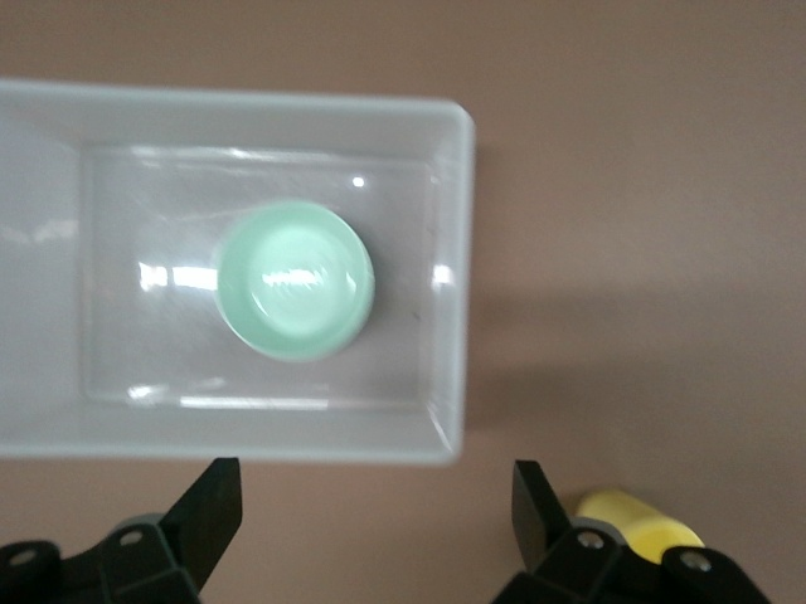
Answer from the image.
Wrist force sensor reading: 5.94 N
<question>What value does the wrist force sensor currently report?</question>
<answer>The wrist force sensor reports a value of 5.94 N.</answer>
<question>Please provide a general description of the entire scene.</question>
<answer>A translucent white rectangular container rests on a brown surface, with a round, pale green bowl inside it. Two black gripper fingers are visible along the lower edge of the view, and a yellow, rounded object lies partly behind the right one.</answer>
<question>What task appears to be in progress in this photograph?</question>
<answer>The gripper appears to be placing objects into a container or removing them from it.</answer>
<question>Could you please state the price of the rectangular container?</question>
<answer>The price of the container cannot be determined from the photograph.</answer>
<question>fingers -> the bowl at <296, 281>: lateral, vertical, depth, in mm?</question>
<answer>Shift 84 millimetres to the left, 62 millimetres up and 256 millimetres forward.</answer>
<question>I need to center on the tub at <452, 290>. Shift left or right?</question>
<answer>right</answer>
